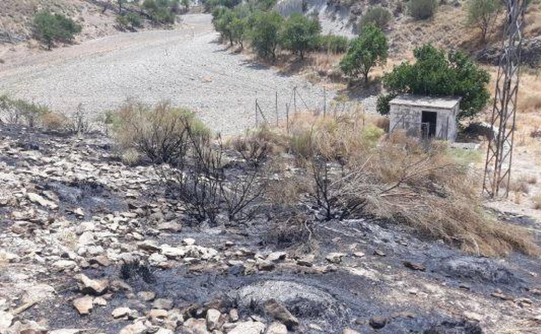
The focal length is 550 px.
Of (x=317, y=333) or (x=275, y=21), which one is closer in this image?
(x=317, y=333)

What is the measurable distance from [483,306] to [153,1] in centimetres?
6931

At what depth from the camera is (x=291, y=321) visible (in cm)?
657

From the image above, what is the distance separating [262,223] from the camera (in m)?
10.3

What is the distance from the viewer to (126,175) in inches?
494

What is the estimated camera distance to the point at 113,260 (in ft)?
25.9

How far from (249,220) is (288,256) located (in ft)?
6.51

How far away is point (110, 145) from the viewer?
15.2 m

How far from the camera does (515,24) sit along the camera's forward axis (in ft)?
44.2

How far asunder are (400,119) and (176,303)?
46.8 feet

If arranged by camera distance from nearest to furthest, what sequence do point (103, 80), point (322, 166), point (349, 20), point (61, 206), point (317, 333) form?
point (317, 333), point (61, 206), point (322, 166), point (103, 80), point (349, 20)

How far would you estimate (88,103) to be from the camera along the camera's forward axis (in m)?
26.5

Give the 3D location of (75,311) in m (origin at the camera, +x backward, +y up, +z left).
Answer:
(-6.50, -1.70, 2.31)

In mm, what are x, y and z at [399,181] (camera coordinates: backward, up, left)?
(-11297, -307, -2648)

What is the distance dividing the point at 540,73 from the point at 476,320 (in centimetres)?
2534

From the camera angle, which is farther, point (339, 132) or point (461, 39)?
point (461, 39)

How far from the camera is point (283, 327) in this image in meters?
6.44

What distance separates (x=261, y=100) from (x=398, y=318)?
2135 cm

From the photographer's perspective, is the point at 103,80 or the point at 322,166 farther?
the point at 103,80

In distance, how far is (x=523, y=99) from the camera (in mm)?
24172

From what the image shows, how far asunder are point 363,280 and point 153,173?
661 cm

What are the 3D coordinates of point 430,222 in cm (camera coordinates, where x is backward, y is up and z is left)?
(-1037, -105, -302)

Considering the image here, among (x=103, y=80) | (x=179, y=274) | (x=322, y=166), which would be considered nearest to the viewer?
(x=179, y=274)
